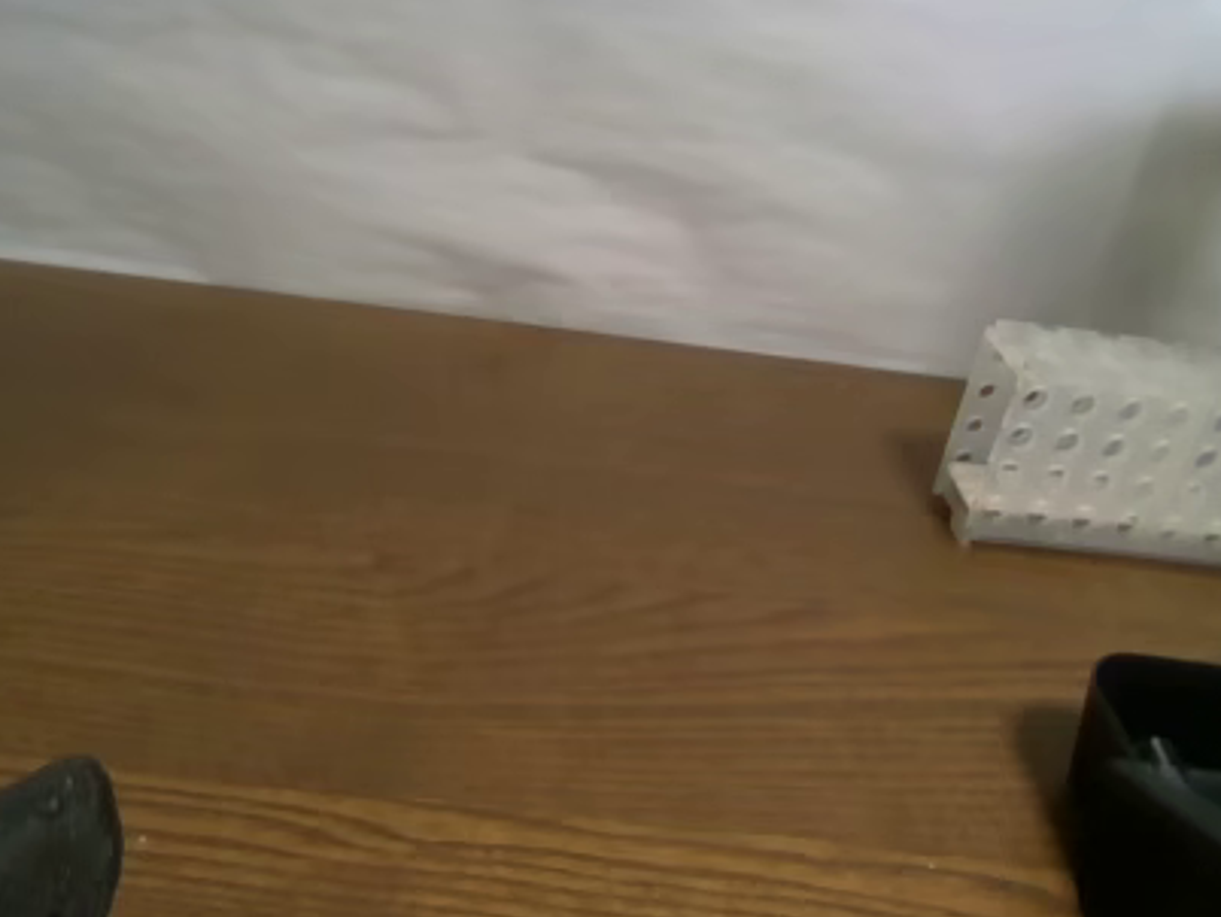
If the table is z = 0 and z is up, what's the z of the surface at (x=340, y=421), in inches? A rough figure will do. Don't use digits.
zero inches

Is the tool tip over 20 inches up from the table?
no

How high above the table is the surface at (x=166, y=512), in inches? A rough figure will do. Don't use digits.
zero inches

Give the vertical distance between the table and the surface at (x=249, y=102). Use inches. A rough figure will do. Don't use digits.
five inches

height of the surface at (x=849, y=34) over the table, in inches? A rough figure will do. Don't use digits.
eight inches

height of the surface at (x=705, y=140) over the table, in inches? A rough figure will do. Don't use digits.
five inches

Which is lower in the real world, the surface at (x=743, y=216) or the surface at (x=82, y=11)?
the surface at (x=743, y=216)

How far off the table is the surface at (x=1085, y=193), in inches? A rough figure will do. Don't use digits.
five inches

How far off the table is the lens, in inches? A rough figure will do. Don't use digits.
ten inches

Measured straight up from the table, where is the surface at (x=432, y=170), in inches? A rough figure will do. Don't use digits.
four inches

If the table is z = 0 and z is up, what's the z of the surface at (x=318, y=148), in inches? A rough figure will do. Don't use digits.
four inches

